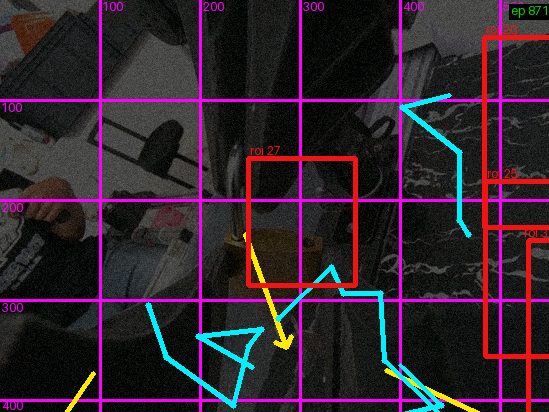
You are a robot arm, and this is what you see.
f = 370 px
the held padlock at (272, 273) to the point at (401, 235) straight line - 39.8 cm
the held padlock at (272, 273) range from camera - 14.1 cm
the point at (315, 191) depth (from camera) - 66.9 cm
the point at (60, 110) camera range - 200.7 cm
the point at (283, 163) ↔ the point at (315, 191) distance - 54.2 cm
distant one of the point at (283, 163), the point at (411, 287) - the point at (411, 287)
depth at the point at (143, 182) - 217.1 cm
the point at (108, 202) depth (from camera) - 106.7 cm
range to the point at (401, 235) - 49.9 cm
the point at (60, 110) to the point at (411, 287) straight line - 210.9 cm
